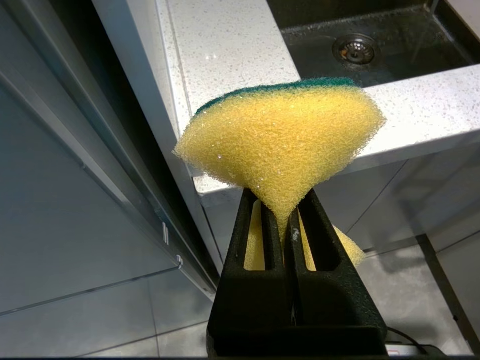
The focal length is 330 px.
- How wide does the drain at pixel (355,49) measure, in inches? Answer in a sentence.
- In reality, the drain at pixel (355,49) is 4.1 inches wide.
